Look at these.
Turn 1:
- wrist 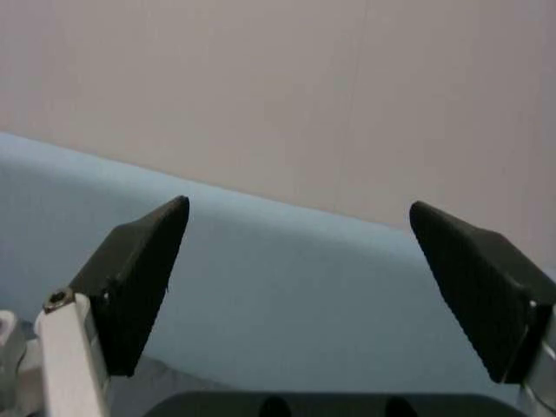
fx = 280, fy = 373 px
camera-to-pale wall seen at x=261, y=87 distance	27.9 inches
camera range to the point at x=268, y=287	27.9 inches
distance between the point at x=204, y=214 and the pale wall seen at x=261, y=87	10.9 inches
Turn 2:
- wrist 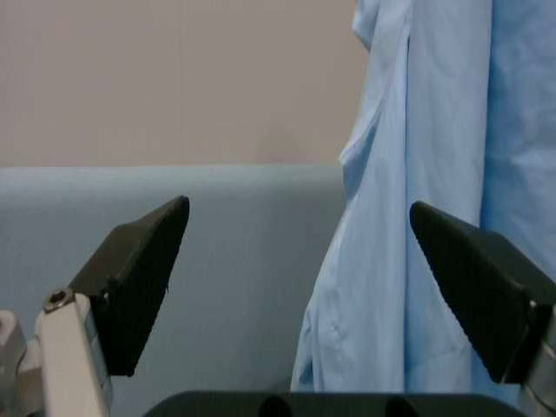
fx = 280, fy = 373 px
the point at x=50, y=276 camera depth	16.3 inches
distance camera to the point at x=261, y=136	26.4 inches
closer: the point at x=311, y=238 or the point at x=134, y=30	the point at x=134, y=30
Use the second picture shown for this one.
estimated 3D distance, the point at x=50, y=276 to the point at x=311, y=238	18.6 inches
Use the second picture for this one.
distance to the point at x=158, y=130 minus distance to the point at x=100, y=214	4.6 inches
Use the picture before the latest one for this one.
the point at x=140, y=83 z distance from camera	29.1 inches
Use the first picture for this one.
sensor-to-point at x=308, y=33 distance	26.5 inches
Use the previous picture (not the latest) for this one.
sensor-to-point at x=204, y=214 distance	27.4 inches
